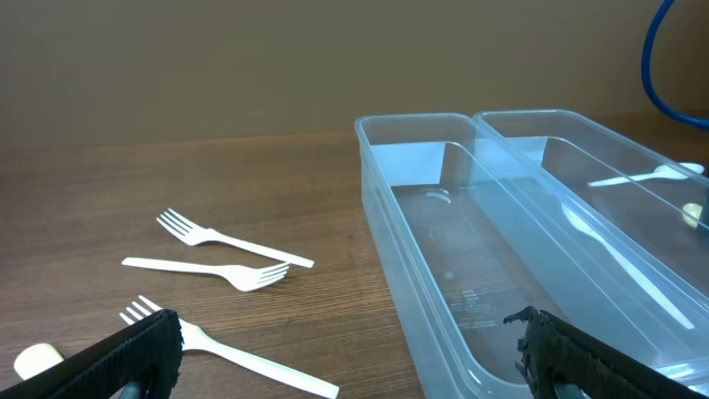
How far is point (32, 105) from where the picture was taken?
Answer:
about 50.2 centimeters
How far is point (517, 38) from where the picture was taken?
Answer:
about 58.1 centimeters
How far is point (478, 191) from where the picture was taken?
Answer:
about 41.8 centimeters
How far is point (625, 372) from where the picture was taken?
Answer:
about 6.2 centimeters
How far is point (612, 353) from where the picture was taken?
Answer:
about 6.9 centimeters
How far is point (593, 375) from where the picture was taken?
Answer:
about 6.9 centimeters
